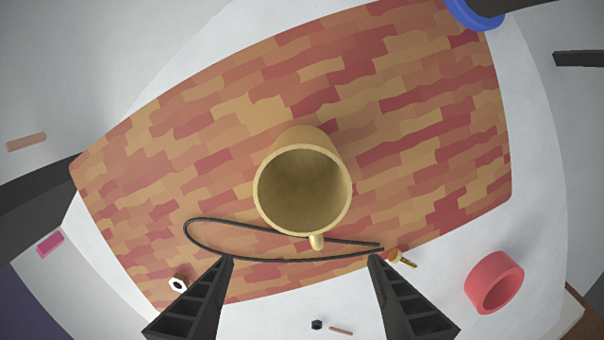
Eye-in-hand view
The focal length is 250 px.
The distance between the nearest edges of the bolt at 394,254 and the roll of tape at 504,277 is 118 mm.
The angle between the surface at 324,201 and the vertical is 0°.
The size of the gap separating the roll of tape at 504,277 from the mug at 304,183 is 270 mm.
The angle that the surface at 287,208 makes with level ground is 90°.
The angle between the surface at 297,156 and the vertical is 90°.
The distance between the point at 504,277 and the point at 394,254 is 248 mm.
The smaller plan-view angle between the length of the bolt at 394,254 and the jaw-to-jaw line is 33°.
